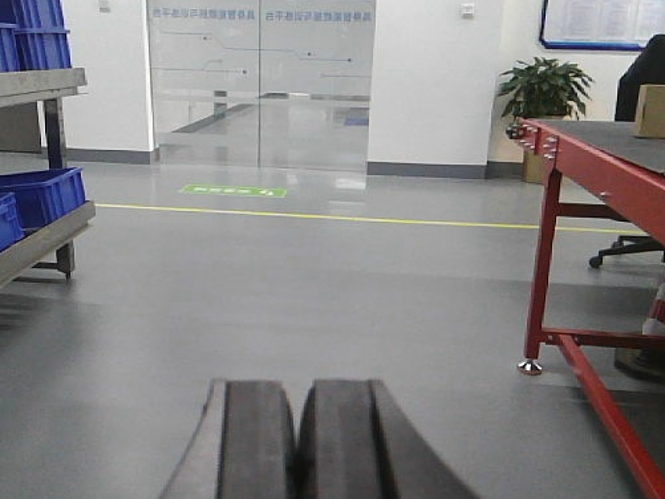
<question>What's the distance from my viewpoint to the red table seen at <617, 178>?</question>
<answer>147.7 cm</answer>
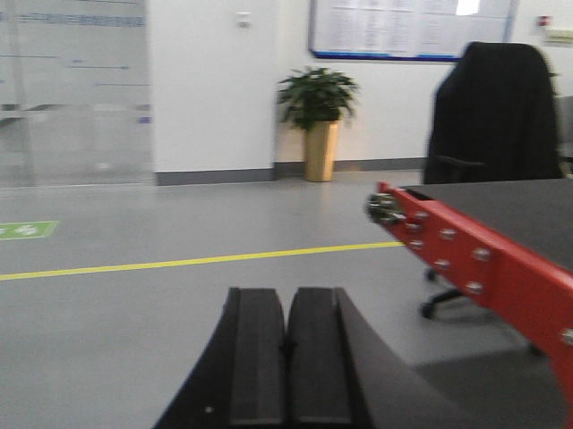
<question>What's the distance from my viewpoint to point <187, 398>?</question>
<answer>8.2 cm</answer>
